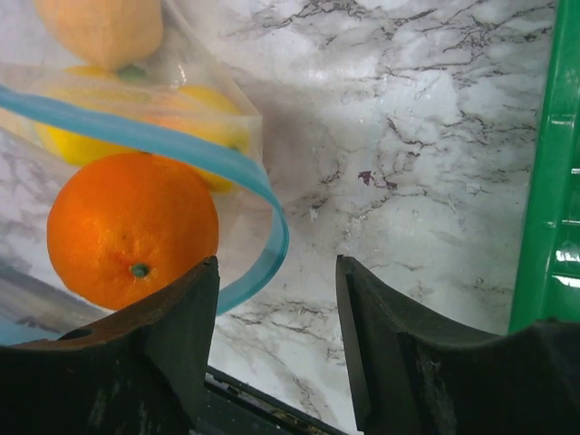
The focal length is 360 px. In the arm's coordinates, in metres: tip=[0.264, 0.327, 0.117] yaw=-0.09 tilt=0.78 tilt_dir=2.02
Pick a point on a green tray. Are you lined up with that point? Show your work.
Green tray: at (556, 169)
Where the gripper would land if it went straight down: (353, 218)
Offset right in the picture: about 0.097 m
Offset up in the picture: about 0.040 m
Picture right, in the arm's axes = (cos(yaw), sin(yaw)) = (cos(-0.09), sin(-0.09)) = (0.996, -0.090)
Picture up, in the arm's axes = (-sin(yaw), cos(yaw)) = (0.090, 0.996)
Move = offset right * picture right + offset up * picture up = 0.097 * (0.996, -0.090) + 0.040 * (0.090, 0.996) = (0.100, 0.031) m
New position = tip + move = (0.264, 0.327) + (0.100, 0.031) = (0.364, 0.358) m
Length of the move = sqrt(0.100^2 + 0.031^2) = 0.105 m
Lined up (within 0.02 m)? 0.105 >= 0.02, so no
